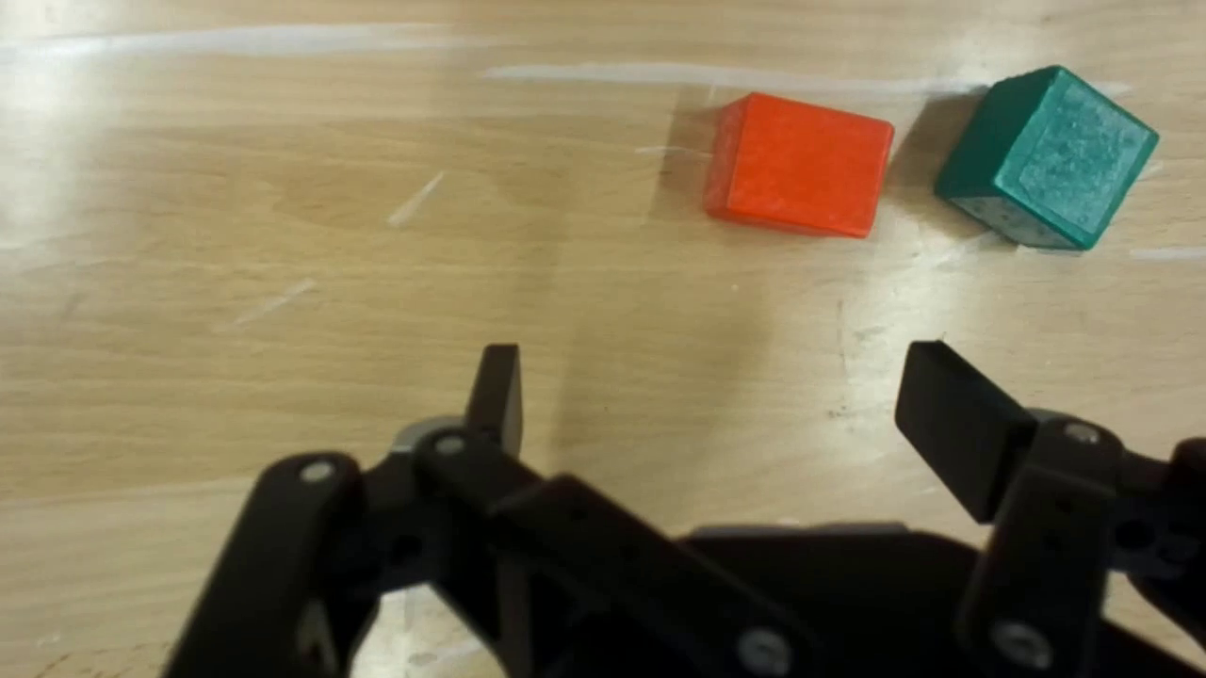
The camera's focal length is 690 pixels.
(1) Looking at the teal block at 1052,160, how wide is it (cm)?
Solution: 4.3 cm.
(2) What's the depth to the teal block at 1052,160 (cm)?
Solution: 17.1 cm.
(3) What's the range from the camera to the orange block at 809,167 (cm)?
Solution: 16.6 cm.
